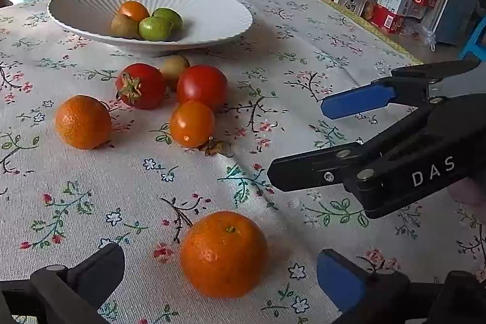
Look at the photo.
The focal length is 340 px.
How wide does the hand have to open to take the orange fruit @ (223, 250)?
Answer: 0.039 metres.
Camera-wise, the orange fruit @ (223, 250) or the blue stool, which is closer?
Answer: The orange fruit.
